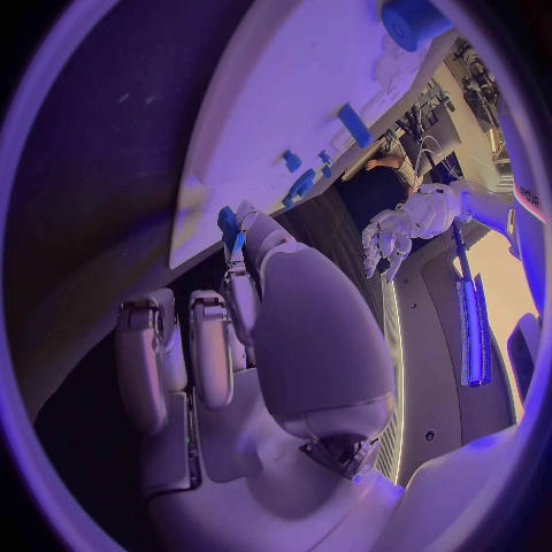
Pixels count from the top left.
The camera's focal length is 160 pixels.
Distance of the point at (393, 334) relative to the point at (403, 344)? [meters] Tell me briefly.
Best guess: 0.22 metres.
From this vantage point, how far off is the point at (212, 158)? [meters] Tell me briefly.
I'd say 0.07 metres.
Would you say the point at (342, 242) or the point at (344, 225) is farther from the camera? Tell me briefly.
The point at (344, 225) is the farther one.
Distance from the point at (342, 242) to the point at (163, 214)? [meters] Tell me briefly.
Around 1.77 metres.
